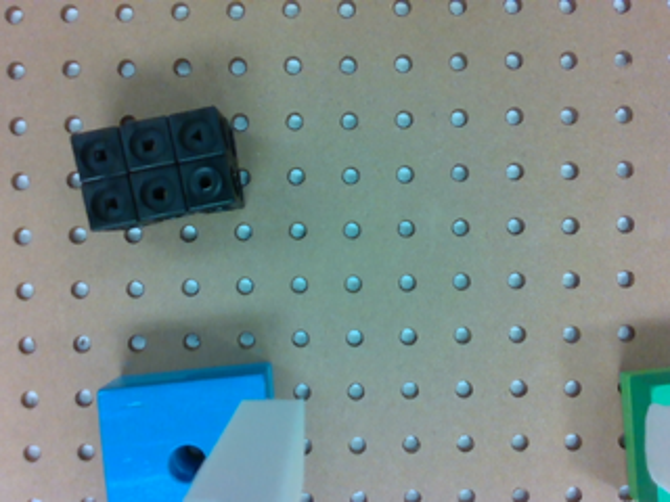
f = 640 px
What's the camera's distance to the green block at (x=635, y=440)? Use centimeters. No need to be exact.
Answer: 29 cm.
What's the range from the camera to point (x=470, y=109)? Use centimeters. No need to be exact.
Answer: 30 cm.
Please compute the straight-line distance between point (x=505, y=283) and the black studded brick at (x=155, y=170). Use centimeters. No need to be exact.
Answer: 16 cm.
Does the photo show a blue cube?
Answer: Yes.
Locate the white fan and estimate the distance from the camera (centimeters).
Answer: Not in frame.
